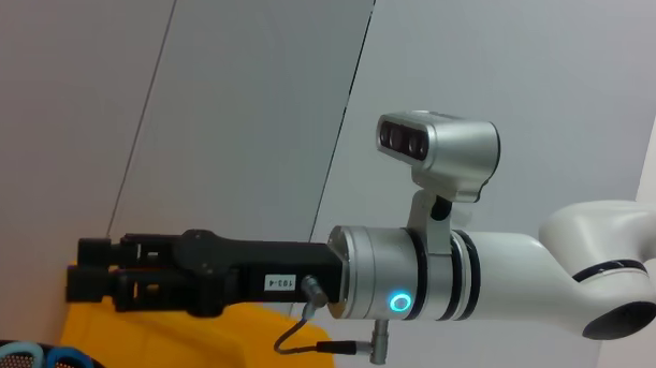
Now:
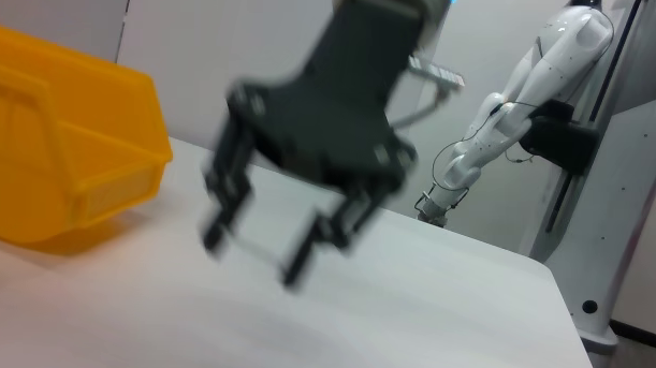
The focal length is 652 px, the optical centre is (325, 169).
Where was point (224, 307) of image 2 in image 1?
out of view
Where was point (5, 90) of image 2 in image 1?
[207, 347]
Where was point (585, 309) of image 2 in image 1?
out of view
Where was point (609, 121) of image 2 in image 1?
out of view
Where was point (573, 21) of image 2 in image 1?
out of view
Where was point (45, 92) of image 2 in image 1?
[240, 350]
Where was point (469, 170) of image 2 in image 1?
out of view
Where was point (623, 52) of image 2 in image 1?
out of view
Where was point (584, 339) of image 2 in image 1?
out of view
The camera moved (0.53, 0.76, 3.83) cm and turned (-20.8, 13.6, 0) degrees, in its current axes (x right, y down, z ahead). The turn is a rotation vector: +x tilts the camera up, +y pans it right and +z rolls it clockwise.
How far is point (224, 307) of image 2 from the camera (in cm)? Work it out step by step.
In image 1: out of view, so can't triangulate
Estimated depth: about 45.8 cm
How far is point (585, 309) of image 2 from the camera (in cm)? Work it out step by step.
In image 1: out of view, so can't triangulate
Estimated depth: about 205.4 cm
